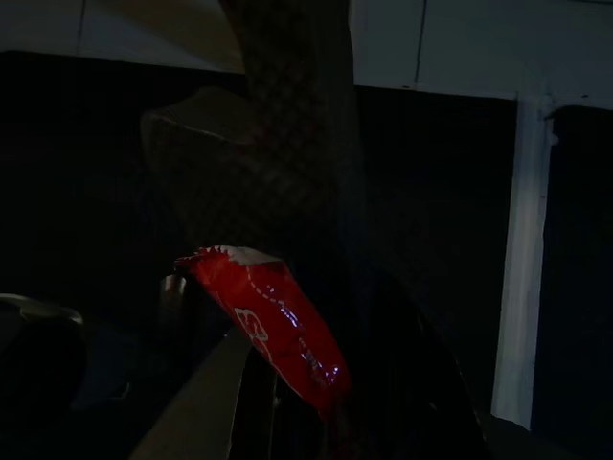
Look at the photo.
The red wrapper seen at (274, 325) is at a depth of 5.9 centimetres.
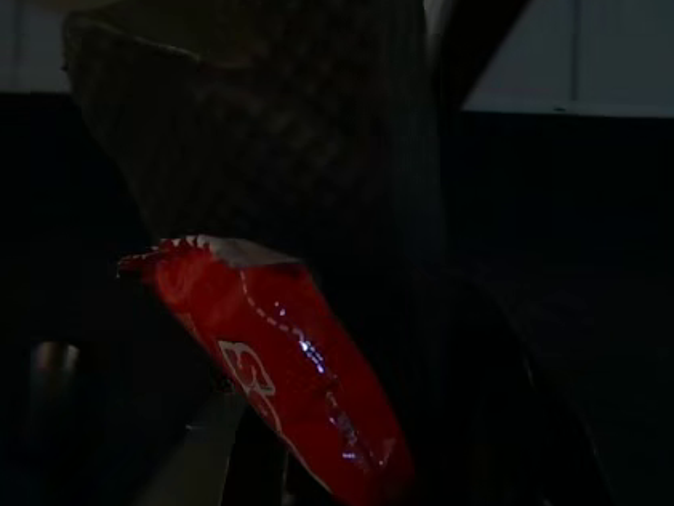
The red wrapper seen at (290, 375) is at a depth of 5.8 centimetres.
